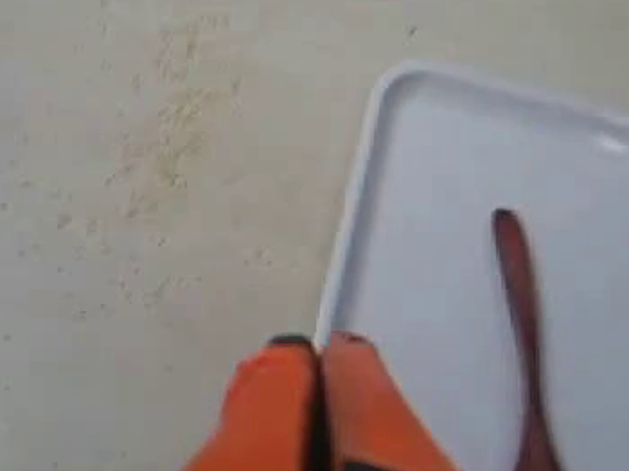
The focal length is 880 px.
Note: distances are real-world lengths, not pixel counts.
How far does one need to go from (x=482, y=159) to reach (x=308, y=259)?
10.9 centimetres

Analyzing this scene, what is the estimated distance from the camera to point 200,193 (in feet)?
1.426

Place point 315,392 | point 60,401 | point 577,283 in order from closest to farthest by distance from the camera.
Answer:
point 315,392, point 60,401, point 577,283

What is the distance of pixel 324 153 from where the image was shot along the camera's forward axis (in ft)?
1.478

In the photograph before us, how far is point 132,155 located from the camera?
0.438 m

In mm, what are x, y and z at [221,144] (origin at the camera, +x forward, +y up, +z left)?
(446, 46, 47)

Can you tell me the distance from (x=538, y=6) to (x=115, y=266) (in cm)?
27.7

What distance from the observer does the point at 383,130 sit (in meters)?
0.458

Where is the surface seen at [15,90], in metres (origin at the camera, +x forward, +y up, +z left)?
(0.442, 0.073, 0.151)

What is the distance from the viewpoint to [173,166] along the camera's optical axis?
1.438 feet

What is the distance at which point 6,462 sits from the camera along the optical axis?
37.7 centimetres

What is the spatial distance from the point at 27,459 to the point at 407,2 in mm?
302

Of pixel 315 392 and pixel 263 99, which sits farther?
pixel 263 99

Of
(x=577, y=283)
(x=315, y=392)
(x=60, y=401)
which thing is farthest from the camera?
(x=577, y=283)

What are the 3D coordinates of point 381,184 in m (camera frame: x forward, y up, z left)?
(0.447, 0.026, -0.034)

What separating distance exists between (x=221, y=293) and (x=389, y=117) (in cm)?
12.9

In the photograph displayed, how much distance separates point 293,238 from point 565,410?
0.490 ft

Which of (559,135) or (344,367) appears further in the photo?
(559,135)

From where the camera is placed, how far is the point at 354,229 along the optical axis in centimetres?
43.7

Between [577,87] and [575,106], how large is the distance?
0.073 feet

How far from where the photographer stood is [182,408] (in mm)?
394

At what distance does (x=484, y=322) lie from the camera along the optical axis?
0.430 m

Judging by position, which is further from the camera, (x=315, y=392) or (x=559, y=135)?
(x=559, y=135)
